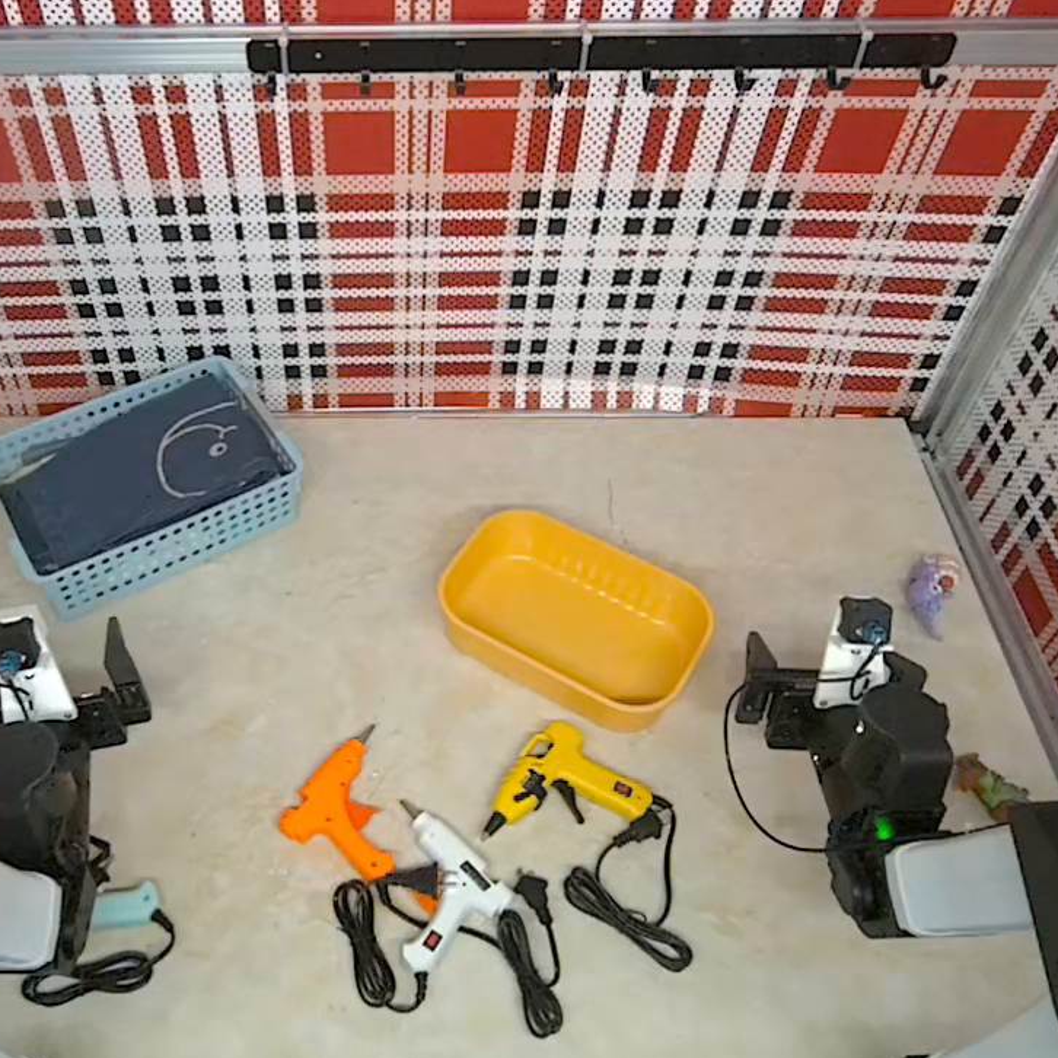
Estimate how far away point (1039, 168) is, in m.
1.028
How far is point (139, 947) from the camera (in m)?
0.859
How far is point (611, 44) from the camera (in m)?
0.893
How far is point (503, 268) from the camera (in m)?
1.137
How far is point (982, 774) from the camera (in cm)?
94.4
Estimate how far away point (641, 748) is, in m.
0.980
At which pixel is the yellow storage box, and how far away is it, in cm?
(563, 612), 106.9 cm
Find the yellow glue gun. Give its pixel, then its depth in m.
(547, 762), 0.935 m
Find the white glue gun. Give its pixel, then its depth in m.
(475, 886), 0.874 m
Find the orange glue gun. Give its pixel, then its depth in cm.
(330, 806), 92.4 cm
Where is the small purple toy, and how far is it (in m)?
(933, 579), 1.060 m
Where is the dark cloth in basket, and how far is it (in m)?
(136, 478), 1.116 m
